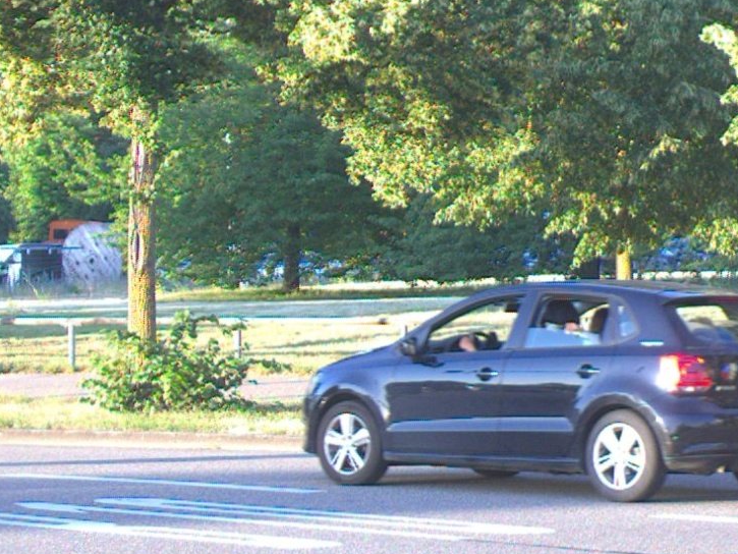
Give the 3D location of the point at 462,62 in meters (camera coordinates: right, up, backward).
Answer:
(0.91, 2.06, -33.79)

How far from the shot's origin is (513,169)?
136 feet

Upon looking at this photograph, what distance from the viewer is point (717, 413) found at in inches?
862

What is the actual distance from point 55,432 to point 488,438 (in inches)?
345

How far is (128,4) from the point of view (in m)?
33.4

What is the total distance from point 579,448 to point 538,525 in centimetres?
243

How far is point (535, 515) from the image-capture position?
21239 millimetres

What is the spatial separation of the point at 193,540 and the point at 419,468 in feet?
14.8

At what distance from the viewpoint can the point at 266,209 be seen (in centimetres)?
7922

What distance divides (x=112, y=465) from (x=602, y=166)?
1308 centimetres

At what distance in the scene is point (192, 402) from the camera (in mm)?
33320

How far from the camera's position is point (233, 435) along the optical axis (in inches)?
1181

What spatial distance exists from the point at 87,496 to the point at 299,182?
55105 millimetres

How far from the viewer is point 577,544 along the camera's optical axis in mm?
19117

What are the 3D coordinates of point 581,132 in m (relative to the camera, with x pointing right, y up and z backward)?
(2.38, 1.60, -38.93)

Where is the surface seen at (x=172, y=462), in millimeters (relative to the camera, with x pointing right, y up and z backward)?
(-1500, -1410, -26707)

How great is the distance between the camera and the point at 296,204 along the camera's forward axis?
78.3 meters

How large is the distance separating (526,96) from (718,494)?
12.0 m
